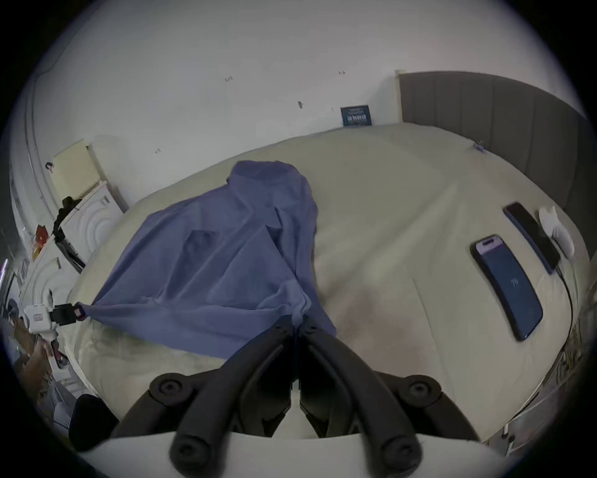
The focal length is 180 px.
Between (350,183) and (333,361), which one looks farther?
(350,183)

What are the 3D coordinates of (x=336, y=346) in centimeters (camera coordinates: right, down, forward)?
(1.8, 5.0, 7.1)

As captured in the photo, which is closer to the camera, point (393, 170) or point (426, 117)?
point (393, 170)

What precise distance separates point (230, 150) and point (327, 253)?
1019mm

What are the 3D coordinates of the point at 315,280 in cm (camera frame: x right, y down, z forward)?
(1.8, 4.6, 19.5)

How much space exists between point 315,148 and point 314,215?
415mm

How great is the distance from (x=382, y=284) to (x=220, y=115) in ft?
3.684

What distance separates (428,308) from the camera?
5.33 inches

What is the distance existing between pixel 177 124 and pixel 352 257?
4.053ft

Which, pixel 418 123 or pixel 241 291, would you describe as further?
pixel 418 123

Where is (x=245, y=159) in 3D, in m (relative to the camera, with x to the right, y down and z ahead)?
(-0.245, -0.371, 0.741)

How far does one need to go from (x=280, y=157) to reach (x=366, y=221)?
1.499ft

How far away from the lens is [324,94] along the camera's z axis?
76.1cm

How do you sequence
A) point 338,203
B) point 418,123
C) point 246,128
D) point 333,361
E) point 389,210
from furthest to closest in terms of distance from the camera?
point 246,128 → point 418,123 → point 338,203 → point 389,210 → point 333,361

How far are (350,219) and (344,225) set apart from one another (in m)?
0.015

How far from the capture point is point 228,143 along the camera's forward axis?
91.2 cm

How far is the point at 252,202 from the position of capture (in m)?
0.292

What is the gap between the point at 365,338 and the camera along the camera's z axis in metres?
0.136

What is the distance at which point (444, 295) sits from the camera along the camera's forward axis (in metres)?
0.138

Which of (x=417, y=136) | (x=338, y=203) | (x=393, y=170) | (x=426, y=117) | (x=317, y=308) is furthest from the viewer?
(x=426, y=117)

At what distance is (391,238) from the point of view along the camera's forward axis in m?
0.208

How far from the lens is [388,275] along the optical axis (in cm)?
17.5

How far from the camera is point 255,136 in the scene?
0.902 m
